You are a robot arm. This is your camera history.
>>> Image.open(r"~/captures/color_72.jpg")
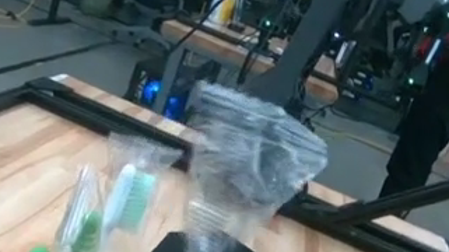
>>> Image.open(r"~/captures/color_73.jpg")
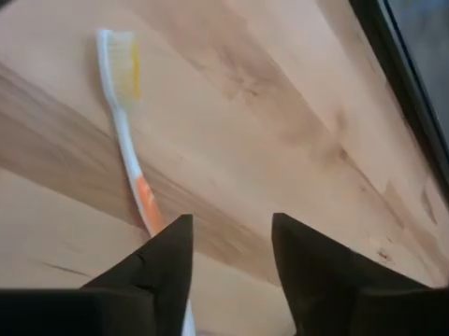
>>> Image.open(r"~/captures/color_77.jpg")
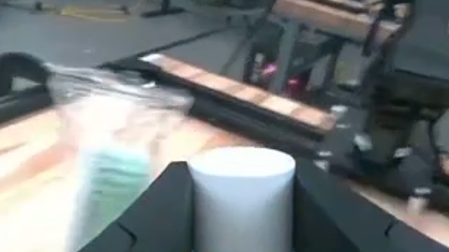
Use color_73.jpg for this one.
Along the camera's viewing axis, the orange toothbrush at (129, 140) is 14.5 centimeters out.
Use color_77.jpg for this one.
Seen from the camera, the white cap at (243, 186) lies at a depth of 9.5 centimeters.
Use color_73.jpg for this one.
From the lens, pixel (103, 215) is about 14.3 centimeters away.
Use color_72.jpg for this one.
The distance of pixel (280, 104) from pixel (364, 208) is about 19.6 centimeters.
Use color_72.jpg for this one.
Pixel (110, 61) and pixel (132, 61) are 29.1 centimeters apart.
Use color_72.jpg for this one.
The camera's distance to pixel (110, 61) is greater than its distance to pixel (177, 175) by 341.2 centimeters.
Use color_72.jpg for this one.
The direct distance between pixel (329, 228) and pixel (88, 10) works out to 466.1 centimeters.
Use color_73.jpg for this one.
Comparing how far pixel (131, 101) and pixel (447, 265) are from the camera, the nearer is pixel (131, 101).
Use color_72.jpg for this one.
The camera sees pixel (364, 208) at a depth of 66.6 centimeters.
